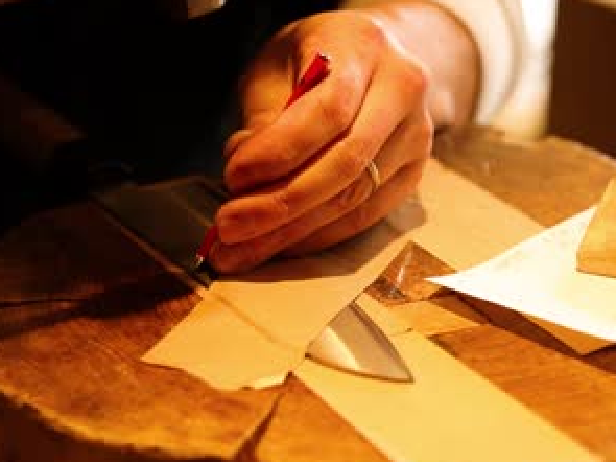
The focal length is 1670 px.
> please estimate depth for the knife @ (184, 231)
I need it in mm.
Approx. 795 millimeters
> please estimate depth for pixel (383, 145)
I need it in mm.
Approx. 752 millimeters
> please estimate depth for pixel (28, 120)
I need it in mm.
Approx. 931 millimeters
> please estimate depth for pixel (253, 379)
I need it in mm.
Approx. 674 millimeters
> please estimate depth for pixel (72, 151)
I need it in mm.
Approx. 901 millimeters
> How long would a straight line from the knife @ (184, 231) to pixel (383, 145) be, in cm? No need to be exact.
Approx. 11 centimeters
